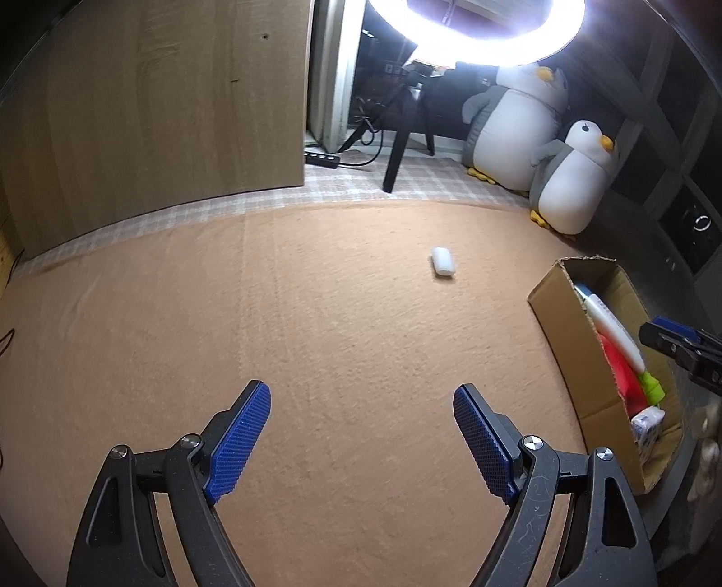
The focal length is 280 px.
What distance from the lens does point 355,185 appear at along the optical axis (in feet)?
1.179

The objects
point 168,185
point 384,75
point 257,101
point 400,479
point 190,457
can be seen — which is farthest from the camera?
point 384,75

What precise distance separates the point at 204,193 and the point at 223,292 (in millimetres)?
175

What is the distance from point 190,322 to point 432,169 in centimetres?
42.7

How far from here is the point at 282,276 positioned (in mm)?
253

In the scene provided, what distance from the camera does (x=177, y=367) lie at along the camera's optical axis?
0.618 ft

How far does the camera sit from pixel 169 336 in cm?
20.2

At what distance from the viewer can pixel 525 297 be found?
0.928 feet

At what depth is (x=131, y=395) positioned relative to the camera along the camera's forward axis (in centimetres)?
16.5

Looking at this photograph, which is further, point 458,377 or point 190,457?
point 458,377

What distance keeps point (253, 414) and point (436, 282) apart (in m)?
0.224

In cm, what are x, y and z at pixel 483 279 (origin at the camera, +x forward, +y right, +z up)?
(28.7, 13.4, 3.1)

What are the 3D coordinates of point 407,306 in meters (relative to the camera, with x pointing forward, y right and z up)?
(0.253, 0.041, 0.001)

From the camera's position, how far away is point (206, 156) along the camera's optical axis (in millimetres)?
271

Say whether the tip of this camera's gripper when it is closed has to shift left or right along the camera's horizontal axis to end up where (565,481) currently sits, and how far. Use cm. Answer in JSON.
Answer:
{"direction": "right", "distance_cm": 6.2}

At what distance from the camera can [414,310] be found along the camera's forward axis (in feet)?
0.823

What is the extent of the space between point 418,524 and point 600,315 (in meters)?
0.282

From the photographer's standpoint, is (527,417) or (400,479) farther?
(527,417)

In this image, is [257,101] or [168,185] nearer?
[257,101]

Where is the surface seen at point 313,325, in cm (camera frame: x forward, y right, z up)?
(22.9, -4.1, -1.5)

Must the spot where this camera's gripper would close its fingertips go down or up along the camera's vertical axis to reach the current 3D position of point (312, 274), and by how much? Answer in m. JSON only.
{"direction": "up", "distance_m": 0.067}

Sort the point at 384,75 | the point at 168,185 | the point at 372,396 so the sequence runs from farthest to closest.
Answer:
the point at 384,75 > the point at 168,185 > the point at 372,396

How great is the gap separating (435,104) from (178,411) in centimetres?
60.2

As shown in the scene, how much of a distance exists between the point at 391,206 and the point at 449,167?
0.207 meters

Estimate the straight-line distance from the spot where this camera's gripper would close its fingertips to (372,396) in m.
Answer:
0.079

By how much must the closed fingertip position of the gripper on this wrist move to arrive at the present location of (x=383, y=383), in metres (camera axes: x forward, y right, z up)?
(0.079, 0.017, -0.023)

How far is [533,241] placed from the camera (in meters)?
0.351
